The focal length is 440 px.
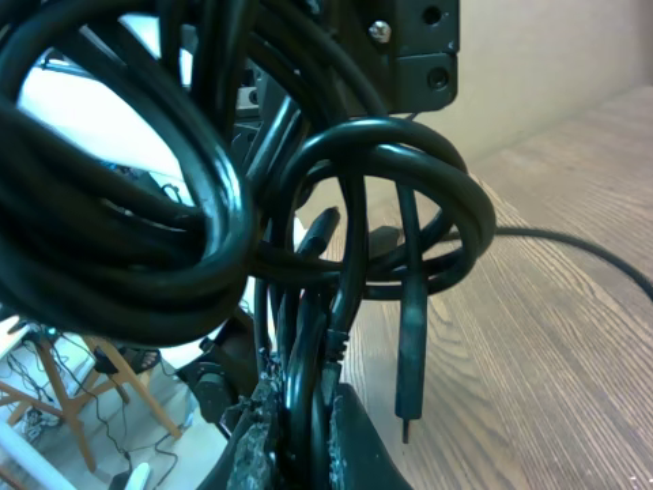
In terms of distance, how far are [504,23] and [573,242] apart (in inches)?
18.99

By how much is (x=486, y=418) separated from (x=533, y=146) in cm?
63.0

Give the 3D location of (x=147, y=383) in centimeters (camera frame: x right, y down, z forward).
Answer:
(-90.9, 70.1, 222.8)

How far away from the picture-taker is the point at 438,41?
0.517ft

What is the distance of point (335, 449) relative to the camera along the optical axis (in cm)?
6.5

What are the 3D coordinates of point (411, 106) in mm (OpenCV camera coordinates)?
(31, -51, 162)

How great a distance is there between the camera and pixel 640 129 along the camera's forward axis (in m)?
0.730

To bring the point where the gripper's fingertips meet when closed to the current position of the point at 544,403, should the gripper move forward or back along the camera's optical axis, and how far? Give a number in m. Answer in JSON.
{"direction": "forward", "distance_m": 0.300}

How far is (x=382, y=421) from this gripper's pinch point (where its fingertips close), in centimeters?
39.6

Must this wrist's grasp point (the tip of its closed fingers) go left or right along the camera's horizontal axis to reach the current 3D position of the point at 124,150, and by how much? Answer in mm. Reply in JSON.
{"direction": "left", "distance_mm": 137}

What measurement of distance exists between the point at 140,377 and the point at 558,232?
1.922 m

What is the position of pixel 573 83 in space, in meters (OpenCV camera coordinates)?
(0.484, -0.317, 0.866)

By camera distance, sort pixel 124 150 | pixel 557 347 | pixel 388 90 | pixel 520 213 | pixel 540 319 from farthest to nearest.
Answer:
pixel 520 213 > pixel 540 319 > pixel 557 347 > pixel 124 150 > pixel 388 90

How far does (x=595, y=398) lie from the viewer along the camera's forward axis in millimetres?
378

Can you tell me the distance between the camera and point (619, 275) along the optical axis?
481 millimetres

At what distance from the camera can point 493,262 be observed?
0.603m

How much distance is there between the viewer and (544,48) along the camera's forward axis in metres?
0.838

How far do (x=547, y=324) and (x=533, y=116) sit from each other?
57.9 centimetres

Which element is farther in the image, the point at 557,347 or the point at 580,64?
the point at 580,64

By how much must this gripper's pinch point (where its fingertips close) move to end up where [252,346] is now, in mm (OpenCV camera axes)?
(-71, 64, 336)

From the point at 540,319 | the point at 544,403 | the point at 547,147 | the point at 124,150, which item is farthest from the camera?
the point at 547,147

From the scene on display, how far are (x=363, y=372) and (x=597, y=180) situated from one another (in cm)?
45.5

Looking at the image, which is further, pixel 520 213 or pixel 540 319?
pixel 520 213

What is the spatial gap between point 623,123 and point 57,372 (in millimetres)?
2111

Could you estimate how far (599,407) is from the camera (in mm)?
370

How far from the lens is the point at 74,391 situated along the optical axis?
210.9cm
